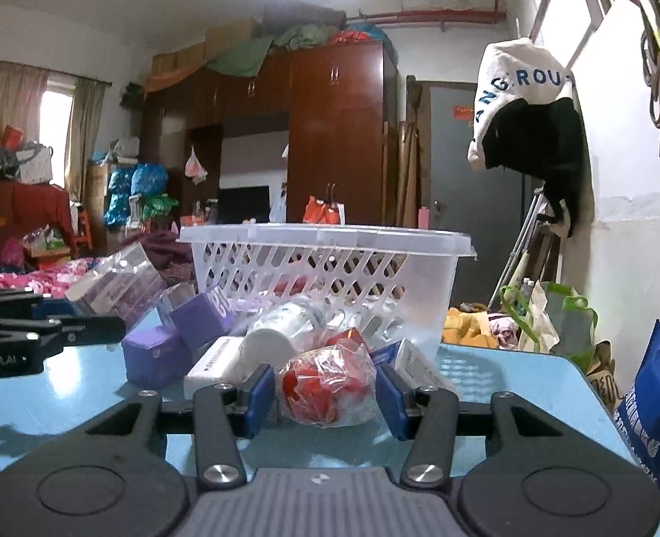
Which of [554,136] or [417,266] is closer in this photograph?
[417,266]

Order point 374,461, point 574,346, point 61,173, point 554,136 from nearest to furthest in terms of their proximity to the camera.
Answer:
point 374,461, point 574,346, point 554,136, point 61,173

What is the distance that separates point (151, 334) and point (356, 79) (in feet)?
8.824

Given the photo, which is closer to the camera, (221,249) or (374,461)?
(374,461)

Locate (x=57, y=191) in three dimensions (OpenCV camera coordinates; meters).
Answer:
(-2.538, -0.764, 2.448)

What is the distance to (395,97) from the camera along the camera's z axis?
2747 mm

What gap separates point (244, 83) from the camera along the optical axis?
9.150ft

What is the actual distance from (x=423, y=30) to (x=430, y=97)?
85.5 cm

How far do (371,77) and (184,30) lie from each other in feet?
8.195

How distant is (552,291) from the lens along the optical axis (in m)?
0.806

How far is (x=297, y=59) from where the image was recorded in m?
2.573

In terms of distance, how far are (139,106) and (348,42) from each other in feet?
8.563

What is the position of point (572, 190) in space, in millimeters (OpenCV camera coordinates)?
(945, -319, 1088)

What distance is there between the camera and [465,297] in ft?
8.696

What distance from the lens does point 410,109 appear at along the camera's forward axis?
2.825 m

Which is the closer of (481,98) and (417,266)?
(417,266)

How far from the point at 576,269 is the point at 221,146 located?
3.466m

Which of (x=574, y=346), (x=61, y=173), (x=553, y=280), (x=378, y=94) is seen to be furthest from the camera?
(x=61, y=173)

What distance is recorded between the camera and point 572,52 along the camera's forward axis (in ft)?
3.222

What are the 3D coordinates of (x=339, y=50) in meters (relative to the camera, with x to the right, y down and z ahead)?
(0.086, -1.788, 2.440)

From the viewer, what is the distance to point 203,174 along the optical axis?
3283 millimetres

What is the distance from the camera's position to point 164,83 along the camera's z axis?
309.4 cm

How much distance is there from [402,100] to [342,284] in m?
3.044
